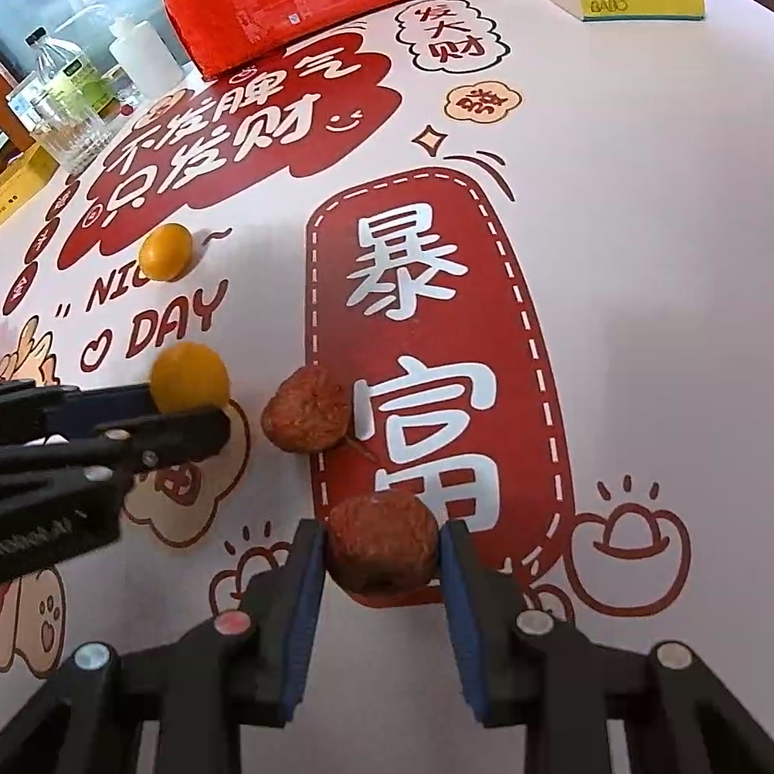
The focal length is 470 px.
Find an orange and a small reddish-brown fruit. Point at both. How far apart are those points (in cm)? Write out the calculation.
Orange: pixel (188, 375), depth: about 16.6 cm
Small reddish-brown fruit: pixel (381, 538), depth: about 11.5 cm
Offset across the image: about 8.5 cm
Depth offset = 16.6 - 11.5 = 5.1 cm
Straight-line distance = sqrt(offset across the image^2 + depth offset^2) = sqrt(8.5^2 + 5.1^2) = 9.9 cm
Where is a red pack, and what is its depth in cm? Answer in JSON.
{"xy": [239, 22], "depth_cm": 34.9}
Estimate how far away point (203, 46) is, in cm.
36.5
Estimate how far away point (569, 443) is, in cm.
15.1
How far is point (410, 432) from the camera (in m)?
0.171
